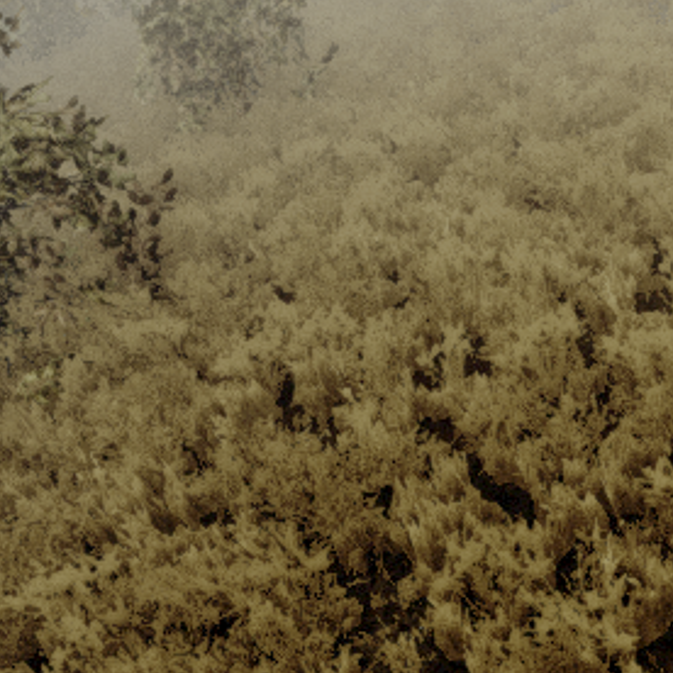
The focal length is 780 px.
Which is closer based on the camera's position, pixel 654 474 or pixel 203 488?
pixel 654 474

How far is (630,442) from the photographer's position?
4.05 metres

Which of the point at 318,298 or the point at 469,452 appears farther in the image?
the point at 318,298

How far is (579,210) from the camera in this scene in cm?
704

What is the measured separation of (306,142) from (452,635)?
6963 millimetres

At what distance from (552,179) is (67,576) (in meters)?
5.12

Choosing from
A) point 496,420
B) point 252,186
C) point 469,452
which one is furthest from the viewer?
point 252,186

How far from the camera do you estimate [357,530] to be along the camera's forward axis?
452cm

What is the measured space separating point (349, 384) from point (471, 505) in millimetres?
1887

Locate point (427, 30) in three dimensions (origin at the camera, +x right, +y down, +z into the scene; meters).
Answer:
(1.78, -5.67, 14.38)

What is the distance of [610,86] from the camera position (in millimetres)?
8686

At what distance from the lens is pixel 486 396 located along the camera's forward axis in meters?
4.91

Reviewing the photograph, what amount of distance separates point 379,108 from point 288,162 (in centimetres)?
150

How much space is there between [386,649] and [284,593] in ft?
1.98

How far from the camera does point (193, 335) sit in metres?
6.99

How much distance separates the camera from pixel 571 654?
3.36m

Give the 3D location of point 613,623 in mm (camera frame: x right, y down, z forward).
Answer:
(1246, 1281, 3318)

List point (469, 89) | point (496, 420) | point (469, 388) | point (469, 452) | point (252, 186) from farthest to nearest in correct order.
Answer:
point (469, 89) > point (252, 186) > point (469, 388) > point (469, 452) > point (496, 420)

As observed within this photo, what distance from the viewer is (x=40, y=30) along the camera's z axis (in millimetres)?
25405

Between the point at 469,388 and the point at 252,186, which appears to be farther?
the point at 252,186

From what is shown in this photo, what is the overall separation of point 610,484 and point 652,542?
452 millimetres

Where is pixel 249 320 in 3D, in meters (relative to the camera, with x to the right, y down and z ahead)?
(-0.66, -0.13, 6.76)

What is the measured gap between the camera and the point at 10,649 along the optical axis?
473 cm
